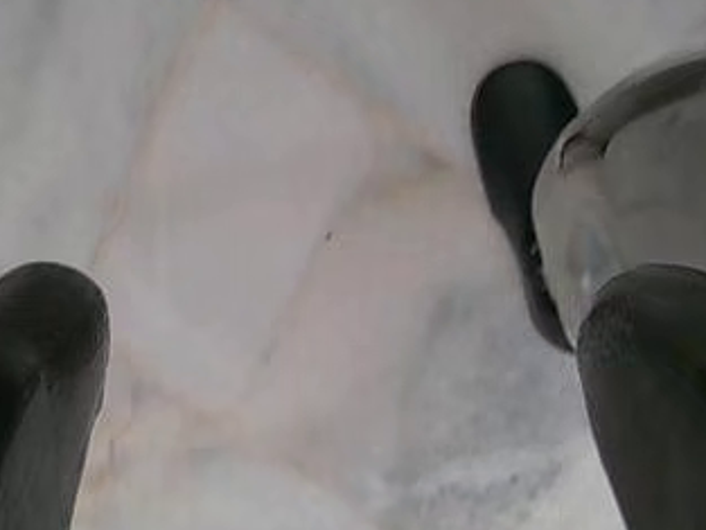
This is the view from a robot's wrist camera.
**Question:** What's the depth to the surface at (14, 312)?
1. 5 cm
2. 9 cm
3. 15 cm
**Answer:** 2

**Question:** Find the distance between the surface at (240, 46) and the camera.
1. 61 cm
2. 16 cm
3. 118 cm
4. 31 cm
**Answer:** 1

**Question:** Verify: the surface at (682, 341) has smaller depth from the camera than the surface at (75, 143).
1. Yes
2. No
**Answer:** 1

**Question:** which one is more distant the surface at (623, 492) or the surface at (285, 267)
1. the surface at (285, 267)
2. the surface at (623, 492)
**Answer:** 1

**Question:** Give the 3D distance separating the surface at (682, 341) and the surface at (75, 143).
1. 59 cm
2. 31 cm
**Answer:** 1

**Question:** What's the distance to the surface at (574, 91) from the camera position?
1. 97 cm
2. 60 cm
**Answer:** 2

